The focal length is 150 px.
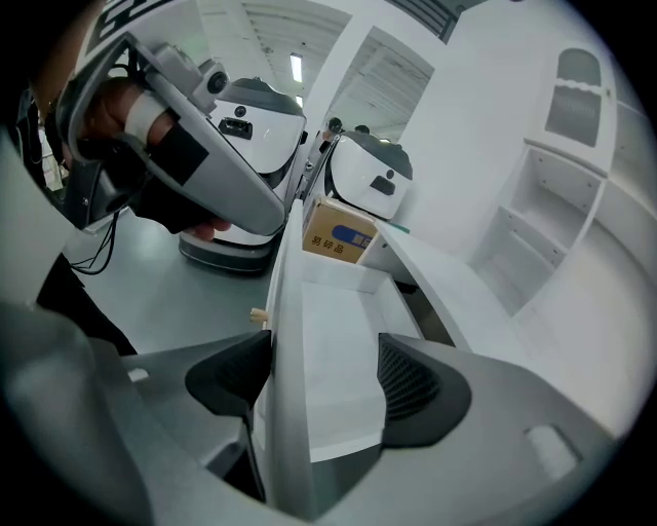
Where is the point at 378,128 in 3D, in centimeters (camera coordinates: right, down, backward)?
(146.3, -375.1, -355.9)

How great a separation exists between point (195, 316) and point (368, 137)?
1.288m

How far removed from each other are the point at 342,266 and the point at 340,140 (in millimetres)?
869

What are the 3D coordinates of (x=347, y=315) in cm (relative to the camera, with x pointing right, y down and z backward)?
(3.7, 10.3, -27.5)

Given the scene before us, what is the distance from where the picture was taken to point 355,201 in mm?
836

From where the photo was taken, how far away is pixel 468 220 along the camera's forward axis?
60.1 cm

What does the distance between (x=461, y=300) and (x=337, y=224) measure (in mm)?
497

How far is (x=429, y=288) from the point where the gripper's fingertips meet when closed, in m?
0.169

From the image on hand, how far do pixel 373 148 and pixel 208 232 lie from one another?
0.892m

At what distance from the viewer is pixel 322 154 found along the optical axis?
1019mm

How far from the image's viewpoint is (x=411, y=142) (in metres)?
1.087

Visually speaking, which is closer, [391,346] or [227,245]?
[391,346]

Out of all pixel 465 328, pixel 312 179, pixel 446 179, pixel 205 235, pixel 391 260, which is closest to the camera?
pixel 205 235

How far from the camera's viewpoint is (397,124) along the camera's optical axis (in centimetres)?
302.1

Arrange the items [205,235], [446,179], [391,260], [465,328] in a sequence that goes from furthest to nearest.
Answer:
[446,179] > [391,260] > [465,328] > [205,235]

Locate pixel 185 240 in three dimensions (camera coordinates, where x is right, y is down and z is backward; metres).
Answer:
(-0.833, -0.111, -0.722)

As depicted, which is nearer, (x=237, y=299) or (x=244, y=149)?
(x=244, y=149)

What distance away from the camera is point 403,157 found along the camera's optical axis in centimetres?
73.9

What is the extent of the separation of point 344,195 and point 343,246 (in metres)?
0.329

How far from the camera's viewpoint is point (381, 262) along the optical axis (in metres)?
0.418

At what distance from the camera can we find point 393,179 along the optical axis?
795mm

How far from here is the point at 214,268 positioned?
0.836 metres

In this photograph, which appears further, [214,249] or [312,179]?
[312,179]

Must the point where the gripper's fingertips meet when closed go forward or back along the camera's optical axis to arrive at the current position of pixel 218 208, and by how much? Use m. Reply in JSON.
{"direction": "back", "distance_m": 0.045}

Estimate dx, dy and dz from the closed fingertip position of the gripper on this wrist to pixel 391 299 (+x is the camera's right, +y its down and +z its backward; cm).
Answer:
(14.9, 3.5, -21.7)

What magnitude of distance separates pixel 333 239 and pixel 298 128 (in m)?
0.630

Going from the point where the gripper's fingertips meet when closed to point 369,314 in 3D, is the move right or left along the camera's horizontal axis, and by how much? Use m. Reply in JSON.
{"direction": "right", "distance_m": 0.093}
